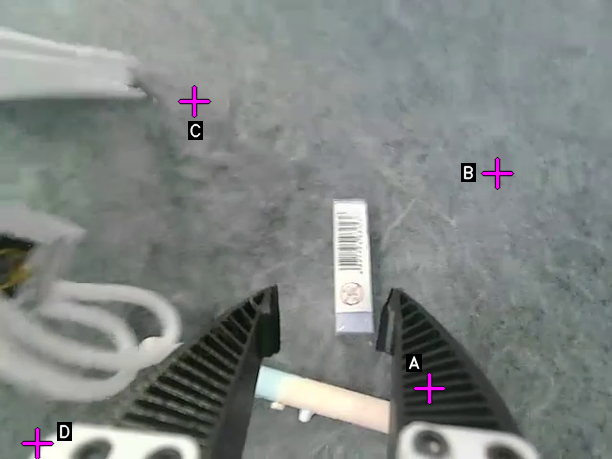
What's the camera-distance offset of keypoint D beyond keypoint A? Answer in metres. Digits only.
0.096

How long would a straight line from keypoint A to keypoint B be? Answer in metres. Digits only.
0.161

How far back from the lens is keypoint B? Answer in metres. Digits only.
0.222

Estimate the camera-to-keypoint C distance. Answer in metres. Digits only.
0.240

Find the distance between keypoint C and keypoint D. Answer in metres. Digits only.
0.181

